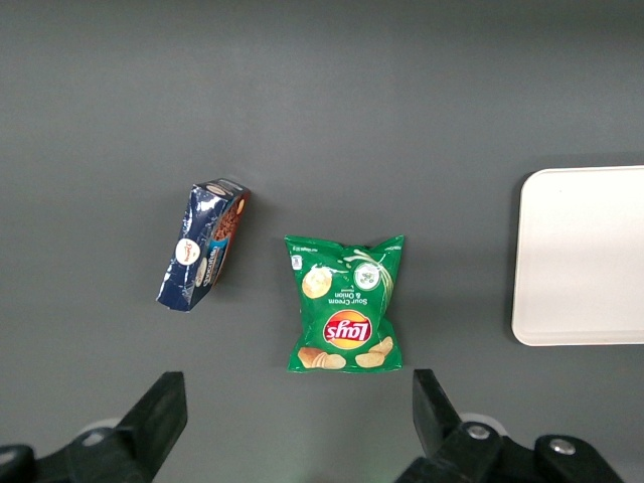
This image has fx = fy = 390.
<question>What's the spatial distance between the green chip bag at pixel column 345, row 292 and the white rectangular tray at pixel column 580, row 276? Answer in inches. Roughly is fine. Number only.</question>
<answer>14</answer>
